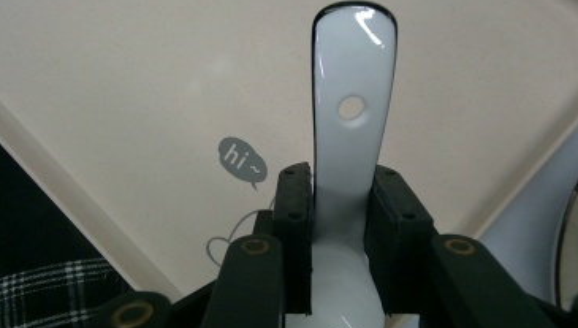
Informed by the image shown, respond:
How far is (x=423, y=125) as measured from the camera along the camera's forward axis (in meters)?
0.174

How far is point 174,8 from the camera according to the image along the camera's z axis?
0.207 metres

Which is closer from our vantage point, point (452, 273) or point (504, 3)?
point (452, 273)

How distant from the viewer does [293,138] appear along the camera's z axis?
0.604 feet

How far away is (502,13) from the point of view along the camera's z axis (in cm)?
17.5

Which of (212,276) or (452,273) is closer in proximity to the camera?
(452,273)

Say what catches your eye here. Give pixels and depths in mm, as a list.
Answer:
- white spoon [350,132]: 76 mm

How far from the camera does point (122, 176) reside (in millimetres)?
197

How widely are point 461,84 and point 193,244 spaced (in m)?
0.163

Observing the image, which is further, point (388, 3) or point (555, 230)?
point (388, 3)

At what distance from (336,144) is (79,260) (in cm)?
18.3

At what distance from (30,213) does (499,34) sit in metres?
0.276

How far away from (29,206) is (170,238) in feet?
0.288

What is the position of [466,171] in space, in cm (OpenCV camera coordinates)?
(8.9, 0.4, 16.7)

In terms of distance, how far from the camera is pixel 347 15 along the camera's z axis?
2.78 inches

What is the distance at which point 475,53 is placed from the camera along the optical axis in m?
0.174

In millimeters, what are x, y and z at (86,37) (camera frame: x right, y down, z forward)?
(-122, -76, 214)

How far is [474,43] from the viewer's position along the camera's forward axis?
175 mm
